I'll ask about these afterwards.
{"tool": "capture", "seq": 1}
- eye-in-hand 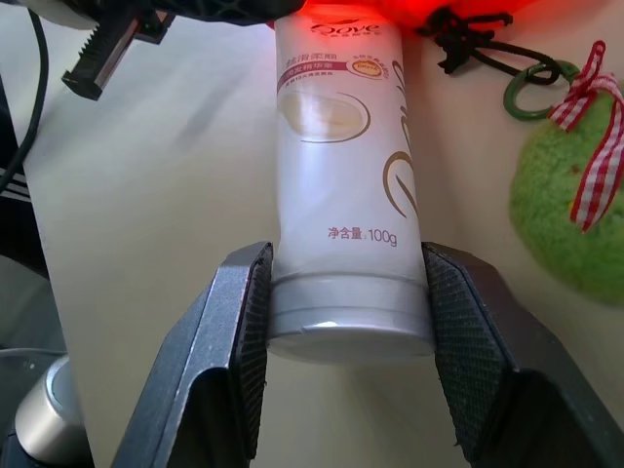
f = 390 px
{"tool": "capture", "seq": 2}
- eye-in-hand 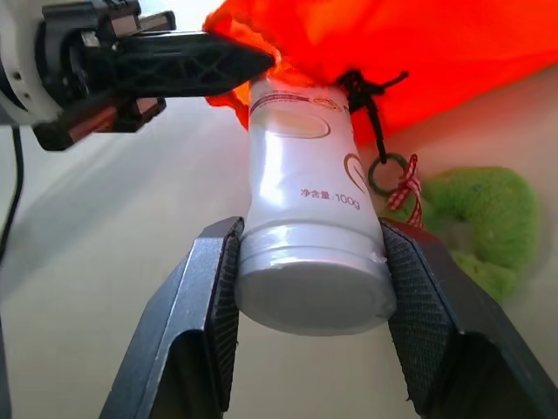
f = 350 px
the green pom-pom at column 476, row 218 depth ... 15.1 cm
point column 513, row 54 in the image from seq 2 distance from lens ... 16.9 cm
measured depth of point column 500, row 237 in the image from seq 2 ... 14.1 cm
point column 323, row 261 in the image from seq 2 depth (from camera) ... 7.5 cm
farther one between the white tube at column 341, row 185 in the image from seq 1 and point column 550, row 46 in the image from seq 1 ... point column 550, row 46 in the image from seq 1
